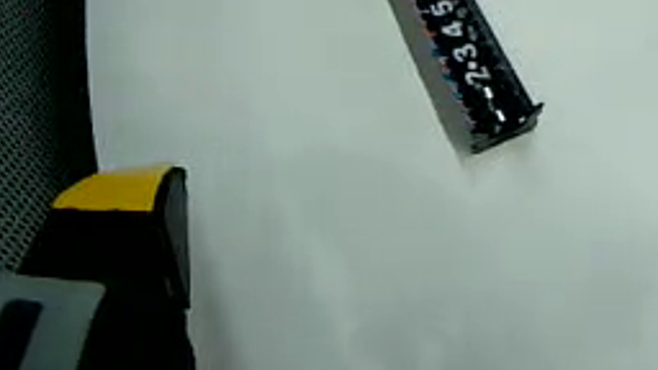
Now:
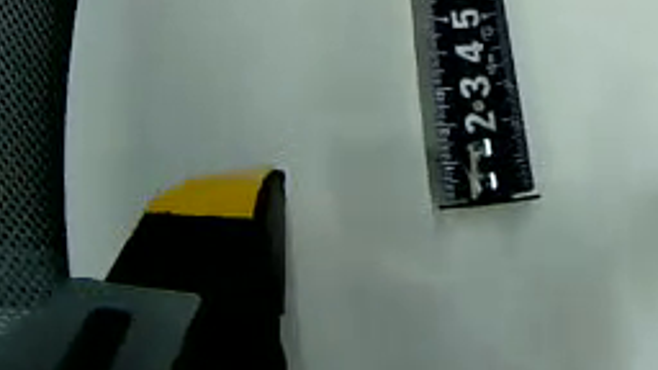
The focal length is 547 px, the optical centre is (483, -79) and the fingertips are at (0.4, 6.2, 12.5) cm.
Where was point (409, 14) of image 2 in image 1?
[408, 54]
